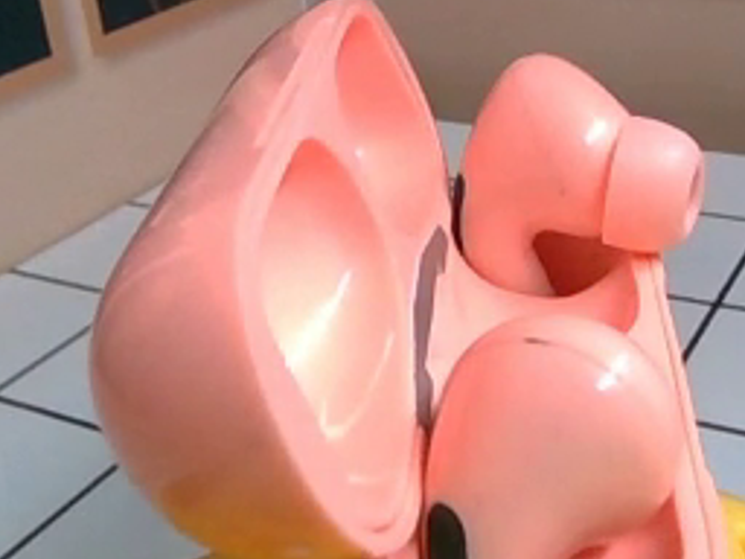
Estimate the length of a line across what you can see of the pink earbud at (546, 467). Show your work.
Physical size ≈ 1.5 cm
Opposite edges: (426, 467), (676, 467)
Size in the image = 676 − 426 = 250 px
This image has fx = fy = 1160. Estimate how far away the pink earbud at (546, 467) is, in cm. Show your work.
Distance = focal length × physical size ÷ size in the image = 1160 × 1.5 ÷ 250 = 7.0 cm
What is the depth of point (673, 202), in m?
0.095
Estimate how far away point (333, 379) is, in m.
0.065
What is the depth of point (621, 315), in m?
0.087
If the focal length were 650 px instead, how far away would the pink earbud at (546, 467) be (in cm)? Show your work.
Distance = focal length × physical size ÷ size in the image = 650 × 1.5 ÷ 250 = 3.9 cm
